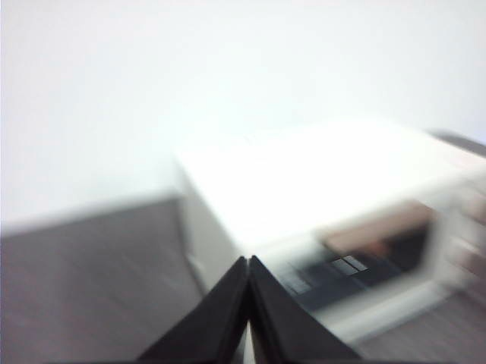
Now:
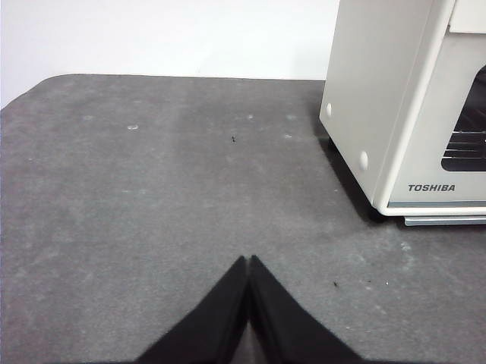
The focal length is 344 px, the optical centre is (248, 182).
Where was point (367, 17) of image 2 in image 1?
[197, 213]
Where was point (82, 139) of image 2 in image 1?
out of view
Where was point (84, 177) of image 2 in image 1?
out of view
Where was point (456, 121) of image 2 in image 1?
hidden
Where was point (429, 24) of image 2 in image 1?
[231, 259]
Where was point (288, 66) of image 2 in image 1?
[154, 182]
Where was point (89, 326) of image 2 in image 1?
out of view
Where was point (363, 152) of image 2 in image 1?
hidden
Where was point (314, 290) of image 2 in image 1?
out of view
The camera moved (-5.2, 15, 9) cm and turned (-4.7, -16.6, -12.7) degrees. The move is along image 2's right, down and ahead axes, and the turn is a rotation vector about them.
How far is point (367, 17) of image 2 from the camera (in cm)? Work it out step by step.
Same point in image 1: (197, 213)
Lens distortion: small
With the camera's turn undone = (197, 213) rotated by (4.7, 16.6, 12.7) degrees = (294, 184)
Disparity in y = 184 - 17 = 167 px
Pixels from centre = 184 - 182 = 2 px
Depth = (focal length * move down - pixels from centre * move ahead) / disparity = (344 * 15 - 2 * 9) / 167 = (5160 - 18) / 167 = 5142 / 167 = 30.8 cm
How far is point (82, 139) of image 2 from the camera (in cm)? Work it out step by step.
Same point in image 1: out of view, so can't triangulate
Depth ≈ 45.0 cm
